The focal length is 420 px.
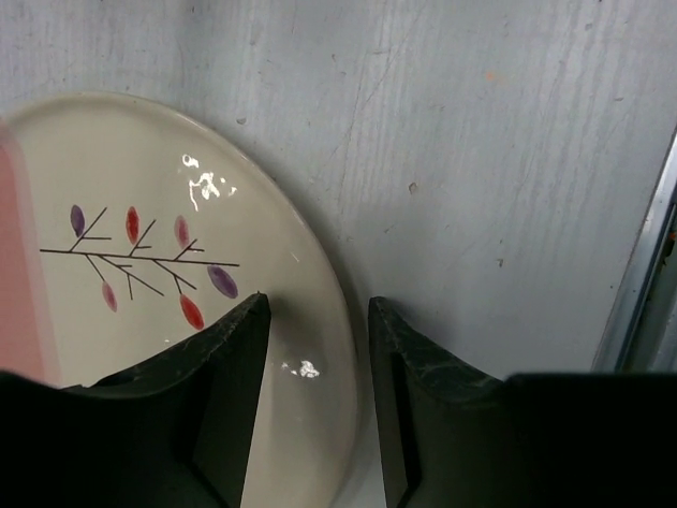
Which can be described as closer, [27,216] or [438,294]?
[438,294]

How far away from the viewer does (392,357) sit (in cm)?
9.6

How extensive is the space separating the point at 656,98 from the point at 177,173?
15.8 cm

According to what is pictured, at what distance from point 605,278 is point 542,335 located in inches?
1.04

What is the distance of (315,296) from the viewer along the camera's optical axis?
0.15m

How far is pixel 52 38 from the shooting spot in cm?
16.5

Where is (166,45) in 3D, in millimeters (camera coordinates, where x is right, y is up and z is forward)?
(-63, 77, 154)

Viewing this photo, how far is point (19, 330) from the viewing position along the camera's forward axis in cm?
19.3

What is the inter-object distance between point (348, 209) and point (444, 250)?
36 mm

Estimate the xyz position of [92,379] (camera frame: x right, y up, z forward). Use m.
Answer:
(-0.115, -0.059, 0.192)

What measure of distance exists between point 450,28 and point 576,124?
4.8 cm

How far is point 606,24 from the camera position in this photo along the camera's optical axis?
0.393ft

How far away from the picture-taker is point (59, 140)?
0.568 ft

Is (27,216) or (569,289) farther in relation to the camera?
(27,216)

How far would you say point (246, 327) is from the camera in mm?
119

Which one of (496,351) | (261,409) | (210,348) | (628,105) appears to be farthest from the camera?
(261,409)

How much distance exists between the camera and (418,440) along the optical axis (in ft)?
0.23

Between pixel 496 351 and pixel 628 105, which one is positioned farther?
pixel 496 351

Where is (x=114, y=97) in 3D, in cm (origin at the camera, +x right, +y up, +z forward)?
(-8.7, 6.1, 16.2)

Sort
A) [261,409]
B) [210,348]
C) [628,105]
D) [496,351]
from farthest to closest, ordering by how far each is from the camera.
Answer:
[261,409] > [496,351] > [628,105] > [210,348]

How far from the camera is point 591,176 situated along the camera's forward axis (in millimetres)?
128

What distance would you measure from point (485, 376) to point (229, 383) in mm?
59

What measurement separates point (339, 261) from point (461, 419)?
10.9cm
